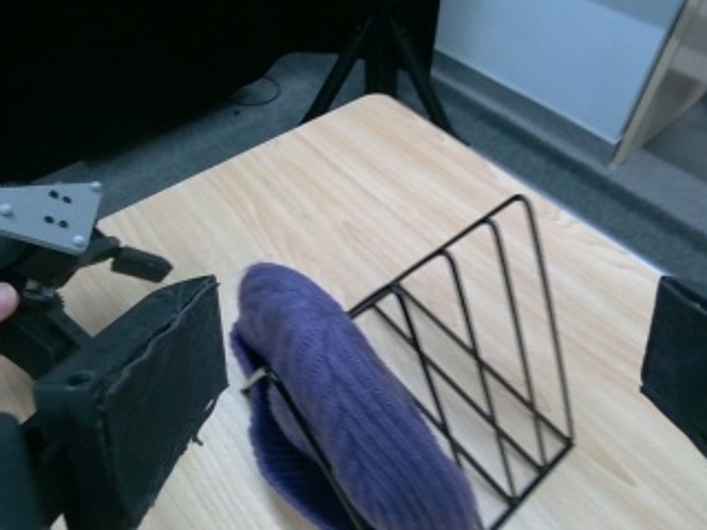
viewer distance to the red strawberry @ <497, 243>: not in view
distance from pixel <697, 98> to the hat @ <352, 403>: 1.91 m
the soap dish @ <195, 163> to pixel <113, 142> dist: not in view
